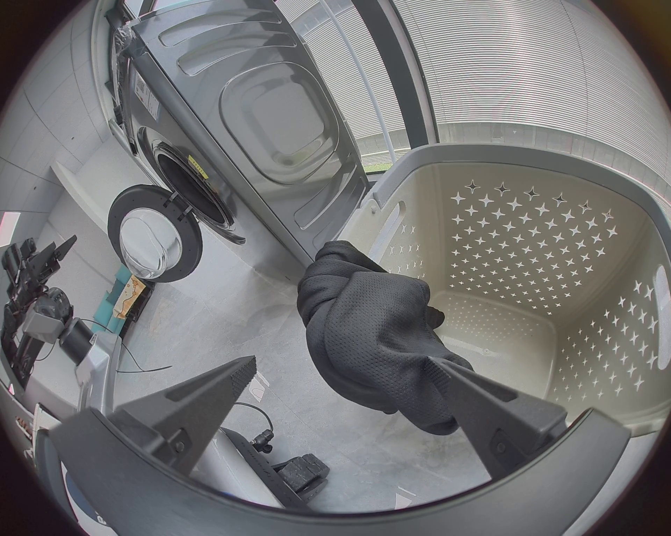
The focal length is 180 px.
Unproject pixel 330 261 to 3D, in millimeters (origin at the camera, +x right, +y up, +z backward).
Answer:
(-3, 5, -135)

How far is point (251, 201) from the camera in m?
0.298

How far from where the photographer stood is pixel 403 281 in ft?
0.397

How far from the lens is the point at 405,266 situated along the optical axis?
25.4cm

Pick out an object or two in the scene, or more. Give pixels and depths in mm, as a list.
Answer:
- black garment (374, 336): 89 mm
- basket (488, 157): 155 mm

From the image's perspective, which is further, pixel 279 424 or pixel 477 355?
pixel 279 424

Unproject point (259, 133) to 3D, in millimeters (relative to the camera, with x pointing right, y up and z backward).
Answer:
(-140, 248, -270)

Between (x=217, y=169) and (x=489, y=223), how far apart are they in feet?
1.426

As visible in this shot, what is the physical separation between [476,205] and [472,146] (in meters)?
0.088

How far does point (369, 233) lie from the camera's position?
0.175 metres

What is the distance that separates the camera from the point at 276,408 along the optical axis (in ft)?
1.370

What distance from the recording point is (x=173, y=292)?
1.370 metres

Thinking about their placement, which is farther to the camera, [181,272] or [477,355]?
[181,272]

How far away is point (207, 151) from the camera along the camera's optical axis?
21.8 centimetres

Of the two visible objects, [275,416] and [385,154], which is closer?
[275,416]

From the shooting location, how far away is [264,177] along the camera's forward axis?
304 millimetres

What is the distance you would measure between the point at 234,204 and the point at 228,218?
145mm

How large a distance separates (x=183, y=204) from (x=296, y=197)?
20.65 inches
